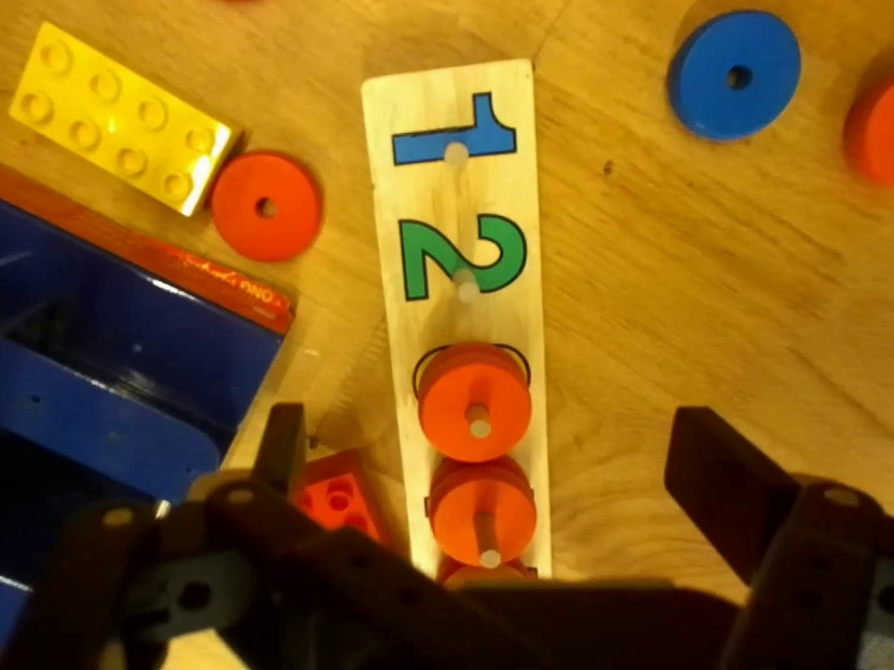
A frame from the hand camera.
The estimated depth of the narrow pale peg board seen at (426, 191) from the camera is 22.4cm.
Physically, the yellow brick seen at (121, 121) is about 6.5cm in length.
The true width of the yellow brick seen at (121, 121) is 3.1cm.
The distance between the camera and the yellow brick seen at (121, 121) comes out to 21.2cm.
